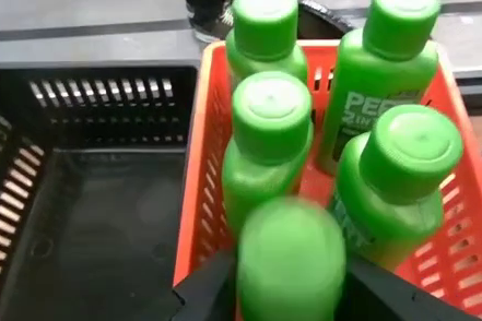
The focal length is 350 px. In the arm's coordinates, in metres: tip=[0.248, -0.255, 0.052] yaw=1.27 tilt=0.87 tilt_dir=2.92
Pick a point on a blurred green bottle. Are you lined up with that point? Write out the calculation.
Blurred green bottle: at (291, 236)
Where the gripper would land if lowered straight down: (286, 256)
Error right in the picture ≈ 0.001 m
Error up in the picture ≈ -0.003 m
Picture right, in the arm's axes = (cos(yaw), sin(yaw)) = (cos(1.27), sin(1.27)) = (0.296, 0.955)
Picture up, in the arm's axes = (-sin(yaw), cos(yaw)) = (-0.955, 0.296)
Move = error right × picture right + error up × picture up = 0.001 × (0.296, 0.955) + (-0.003) × (-0.955, 0.296) = (0.003, 0.000) m
New position = tip + move = (0.248, -0.255) + (0.003, 0.000) = (0.251, -0.255) m
Distance to move = √(0.003² + 0.000²) = 0.003 m
Lined up (within 0.02 m)? 0.003 < 0.02, so yes
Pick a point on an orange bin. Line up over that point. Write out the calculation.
Orange bin: at (465, 262)
Where the gripper would land if lowered straight down: (286, 256)
Error right in the picture ≈ 0.067 m
Error up in the picture ≈ 0.005 m
Picture right, in the arm's axes = (cos(yaw), sin(yaw)) = (cos(1.27), sin(1.27)) = (0.296, 0.955)
Picture up, in the arm's axes = (-sin(yaw), cos(yaw)) = (-0.955, 0.296)
Move = error right × picture right + error up × picture up = 0.067 × (0.296, 0.955) + 0.005 × (-0.955, 0.296) = (0.015, 0.065) m
New position = tip + move = (0.248, -0.255) + (0.015, 0.065) = (0.263, -0.190) m
Distance to move = √(0.015² + 0.065²) = 0.067 m
Lined up already (within 0.02 m)? 0.067 ≥ 0.02, so no
